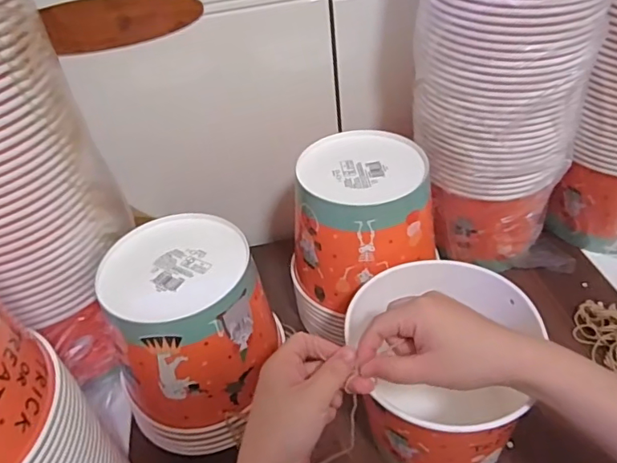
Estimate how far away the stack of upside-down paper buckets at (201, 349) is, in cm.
49.1
